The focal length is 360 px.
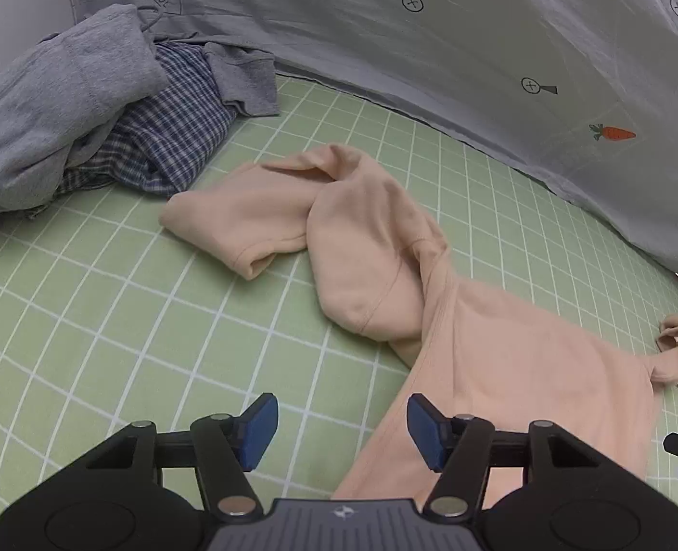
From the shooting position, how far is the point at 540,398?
0.25 meters

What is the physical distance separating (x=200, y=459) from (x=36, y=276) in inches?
10.05

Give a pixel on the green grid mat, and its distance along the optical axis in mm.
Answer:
(103, 313), 212 mm

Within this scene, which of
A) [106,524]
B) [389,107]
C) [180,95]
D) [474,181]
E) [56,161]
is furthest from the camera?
[389,107]

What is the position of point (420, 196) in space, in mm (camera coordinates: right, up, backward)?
(85, 84, -364)

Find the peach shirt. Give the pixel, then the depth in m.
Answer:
[512, 366], 0.265 m

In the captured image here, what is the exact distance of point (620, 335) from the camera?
0.34 m

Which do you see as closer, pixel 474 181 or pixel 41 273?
pixel 41 273

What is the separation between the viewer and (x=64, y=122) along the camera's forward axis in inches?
7.73

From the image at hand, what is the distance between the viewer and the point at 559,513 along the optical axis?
0.146 ft

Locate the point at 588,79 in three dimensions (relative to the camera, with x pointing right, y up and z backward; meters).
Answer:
(0.312, 0.263, -0.324)

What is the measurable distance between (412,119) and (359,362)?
0.38m

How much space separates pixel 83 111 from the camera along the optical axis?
0.665 feet

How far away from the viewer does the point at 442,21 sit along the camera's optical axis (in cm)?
36.2

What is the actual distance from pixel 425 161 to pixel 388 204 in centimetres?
17.6

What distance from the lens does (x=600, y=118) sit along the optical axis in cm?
36.1

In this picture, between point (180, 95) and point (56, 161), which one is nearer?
point (56, 161)

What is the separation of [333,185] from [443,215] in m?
0.13

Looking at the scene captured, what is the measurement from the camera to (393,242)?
0.27m
